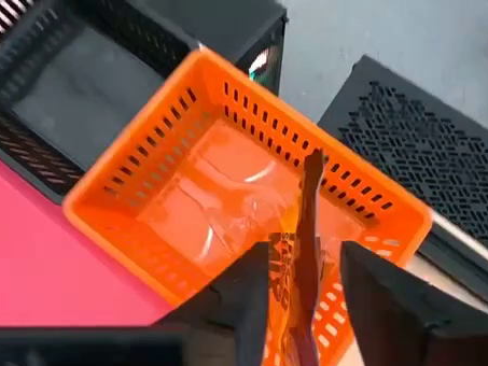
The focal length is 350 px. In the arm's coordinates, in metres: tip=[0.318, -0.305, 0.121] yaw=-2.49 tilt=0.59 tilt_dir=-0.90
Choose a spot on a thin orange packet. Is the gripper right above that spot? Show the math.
Thin orange packet: at (303, 242)
Going straight down, the gripper lands at: (303, 254)
Error right in the picture ~ 0.000 m
Error up in the picture ~ 0.003 m
Picture right, in the arm's axes = (cos(yaw), sin(yaw)) = (cos(-2.49), sin(-2.49)) = (-0.795, -0.606)
Picture up, in the arm's axes = (-sin(yaw), cos(yaw)) = (0.606, -0.795)
Move = error right * picture right + error up * picture up = 0.000 * (-0.795, -0.606) + 0.003 * (0.606, -0.795) = (0.002, -0.002) m
New position = tip + move = (0.318, -0.305) + (0.002, -0.002) = (0.320, -0.307) m
Length of the move = sqrt(0.002**2 + (-0.002)**2) = 0.003 m
Lined up (within 0.02 m)? 0.003 < 0.02, so yes
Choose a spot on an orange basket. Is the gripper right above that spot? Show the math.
Orange basket: at (246, 220)
Going straight down, the gripper lands at: (303, 254)
Error right in the picture ~ -0.027 m
Error up in the picture ~ 0.028 m
Picture right, in the arm's axes = (cos(yaw), sin(yaw)) = (cos(-2.49), sin(-2.49)) = (-0.795, -0.606)
Picture up, in the arm's axes = (-sin(yaw), cos(yaw)) = (0.606, -0.795)
Move = error right * picture right + error up * picture up = -0.027 * (-0.795, -0.606) + 0.028 * (0.606, -0.795) = (0.038, -0.006) m
New position = tip + move = (0.318, -0.305) + (0.038, -0.006) = (0.356, -0.311) m
Length of the move = sqrt(0.038**2 + (-0.006)**2) = 0.038 m
Lined up (within 0.02 m)? 0.038 >= 0.02, so no
